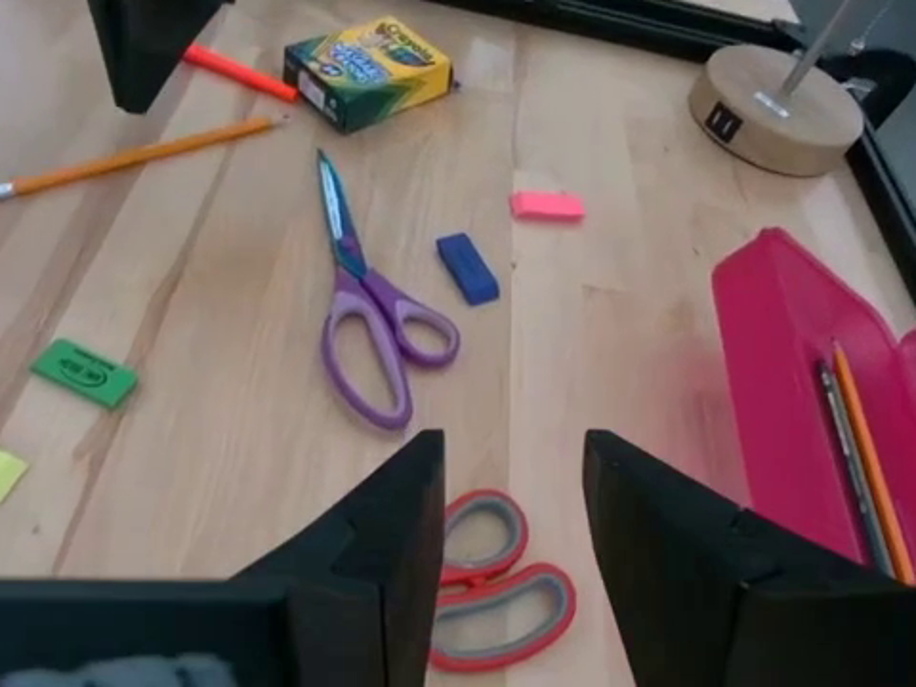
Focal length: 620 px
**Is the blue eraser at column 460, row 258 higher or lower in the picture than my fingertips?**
higher

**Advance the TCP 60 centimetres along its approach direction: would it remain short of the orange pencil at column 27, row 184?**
no

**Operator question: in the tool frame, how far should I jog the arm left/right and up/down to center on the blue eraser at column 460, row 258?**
0.6 centimetres left / 2.5 centimetres down

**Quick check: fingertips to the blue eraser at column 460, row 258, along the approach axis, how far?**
27.5 centimetres

